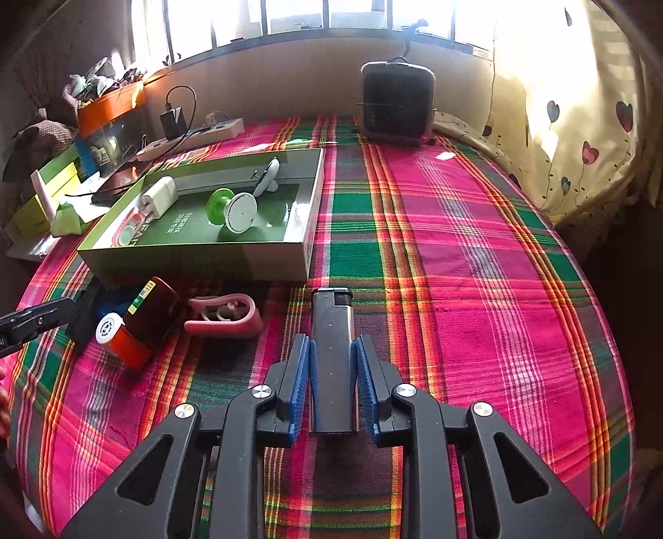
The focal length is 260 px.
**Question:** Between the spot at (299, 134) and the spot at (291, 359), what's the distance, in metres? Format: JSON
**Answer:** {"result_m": 0.411}

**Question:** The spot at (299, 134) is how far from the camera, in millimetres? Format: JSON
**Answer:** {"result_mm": 393}

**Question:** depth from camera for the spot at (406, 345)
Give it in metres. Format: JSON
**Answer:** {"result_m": 0.137}

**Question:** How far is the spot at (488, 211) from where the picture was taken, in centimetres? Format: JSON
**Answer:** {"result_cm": 22.6}

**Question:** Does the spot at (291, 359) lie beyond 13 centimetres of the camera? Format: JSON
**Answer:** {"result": false}

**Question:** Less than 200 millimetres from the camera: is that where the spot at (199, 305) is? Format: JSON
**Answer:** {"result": true}

